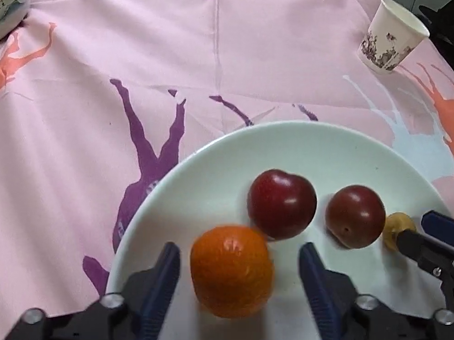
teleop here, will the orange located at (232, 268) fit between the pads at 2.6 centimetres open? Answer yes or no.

No

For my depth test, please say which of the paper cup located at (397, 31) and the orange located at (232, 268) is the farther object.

The paper cup

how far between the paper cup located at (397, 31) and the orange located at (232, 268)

About 30.3 centimetres

